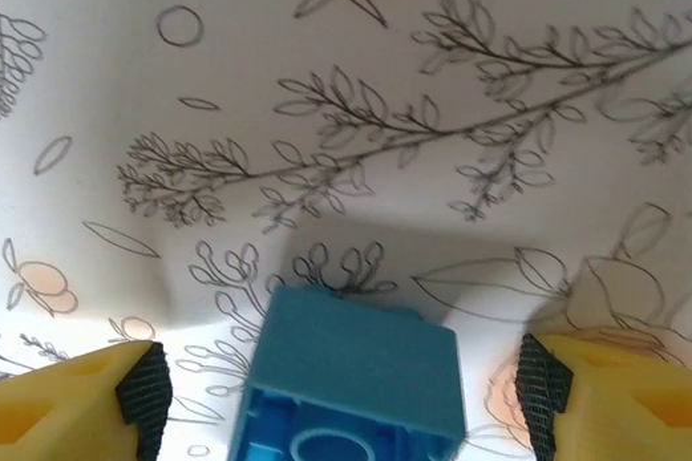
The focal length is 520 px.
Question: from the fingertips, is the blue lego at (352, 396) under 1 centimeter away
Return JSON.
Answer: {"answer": false}

